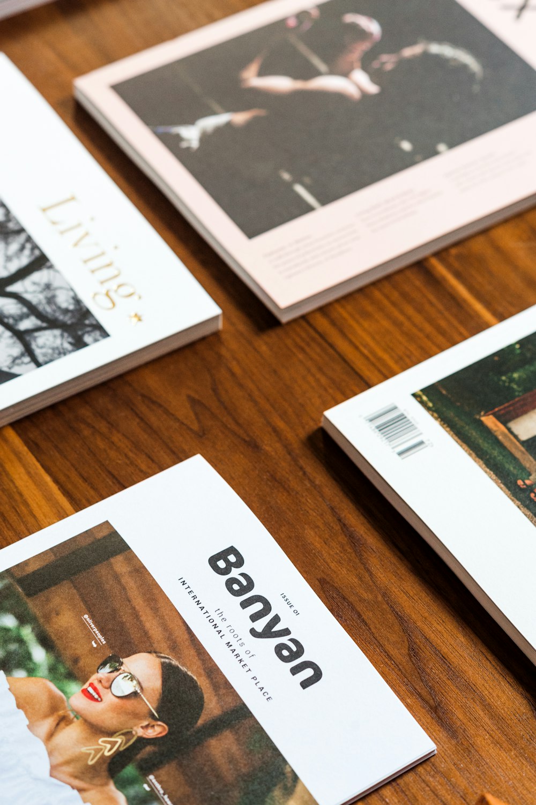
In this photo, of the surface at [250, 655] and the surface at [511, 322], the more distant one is the surface at [511, 322].
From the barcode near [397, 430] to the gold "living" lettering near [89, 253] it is 20.6cm.
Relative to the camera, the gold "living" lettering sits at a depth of 75.5cm.
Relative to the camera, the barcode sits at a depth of 69.9cm.
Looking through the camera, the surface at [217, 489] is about 68.7cm away.
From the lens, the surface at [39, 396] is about 70.5cm away.
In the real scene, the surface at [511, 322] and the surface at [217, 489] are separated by 19.7cm, point to point.
